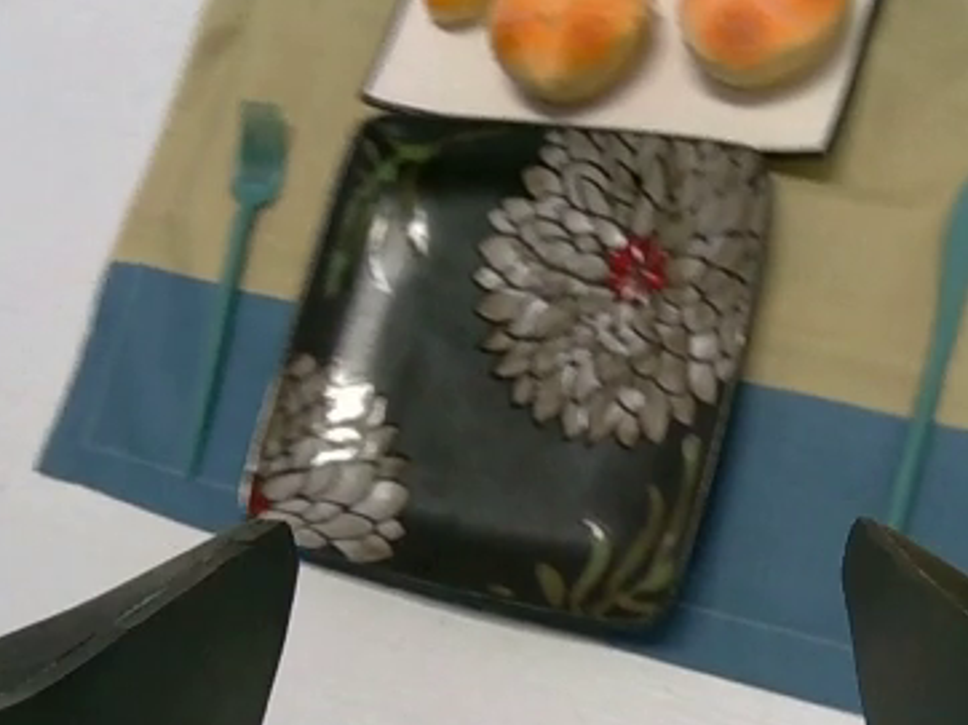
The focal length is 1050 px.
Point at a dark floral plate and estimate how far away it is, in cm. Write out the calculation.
Location: (498, 402)
Edges: (448, 598), (565, 128)
Span in pixels = sqrt((565 - 448)**2 + (598 - 128)**2) = 484 px
Physical span ~ 19.6 cm
Distance from the camera = focal length * physical span / span in pixels = 1050 * 19.6 / 484 = 42.5 cm
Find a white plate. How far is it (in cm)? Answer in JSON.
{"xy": [439, 70], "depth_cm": 46.7}
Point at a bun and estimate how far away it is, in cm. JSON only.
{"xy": [766, 4], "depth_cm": 38.8}
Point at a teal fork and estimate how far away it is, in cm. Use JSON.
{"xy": [263, 161], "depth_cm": 49.8}
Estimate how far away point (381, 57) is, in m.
0.47
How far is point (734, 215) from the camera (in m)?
0.40
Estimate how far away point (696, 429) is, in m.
0.39
